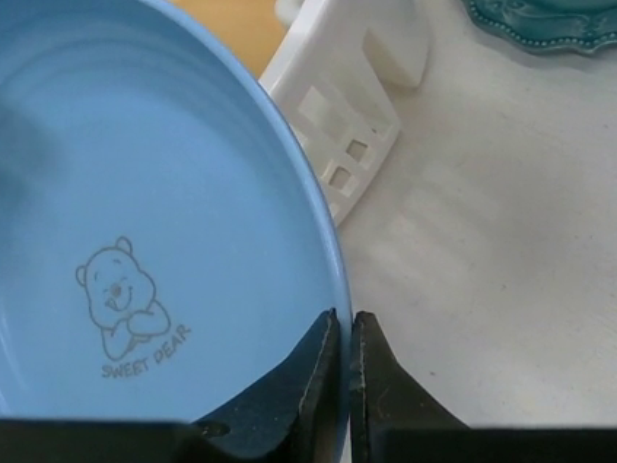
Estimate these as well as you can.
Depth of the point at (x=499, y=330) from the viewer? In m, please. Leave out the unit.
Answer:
0.333
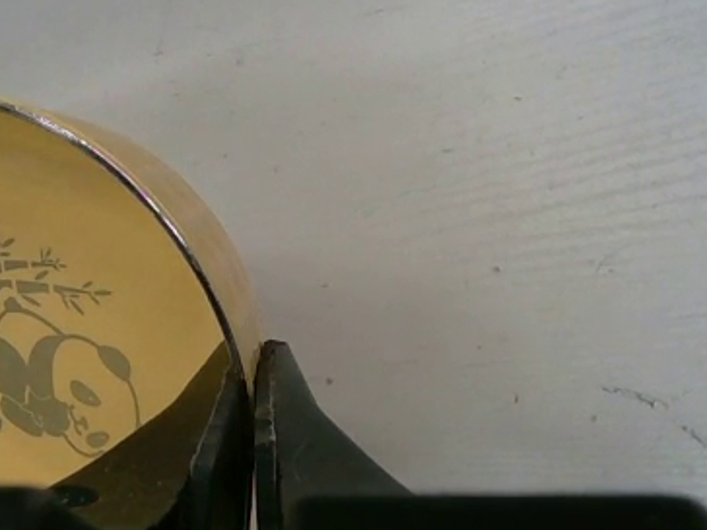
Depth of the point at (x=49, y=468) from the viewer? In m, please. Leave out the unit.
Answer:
0.186
